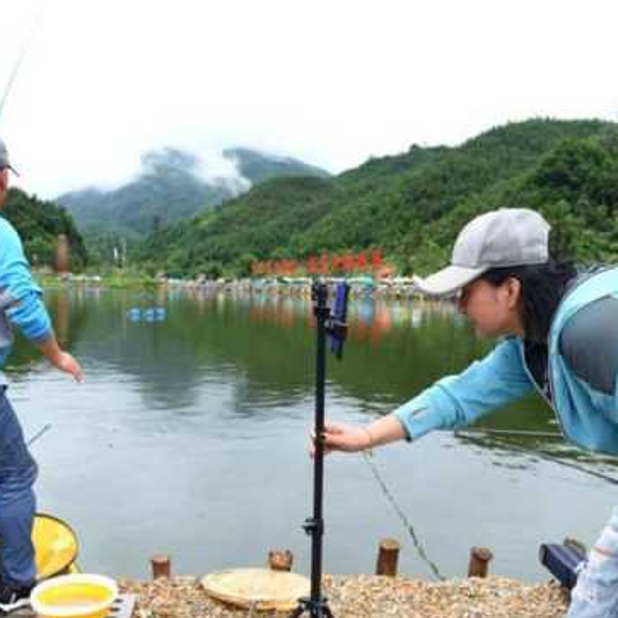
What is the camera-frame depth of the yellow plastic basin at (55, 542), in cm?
357.6
